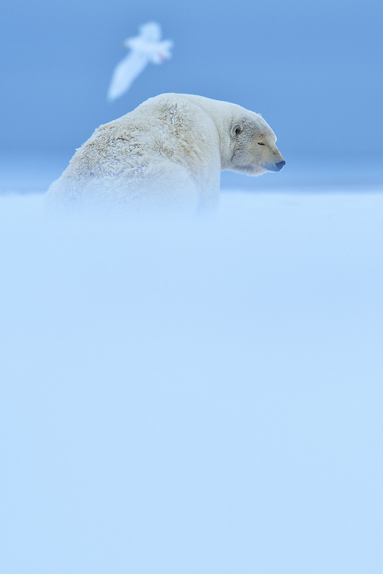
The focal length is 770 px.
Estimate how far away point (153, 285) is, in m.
3.394
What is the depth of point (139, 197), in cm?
457.8
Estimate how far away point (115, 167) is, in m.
4.704
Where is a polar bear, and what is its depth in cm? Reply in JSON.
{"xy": [167, 157], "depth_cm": 491.0}
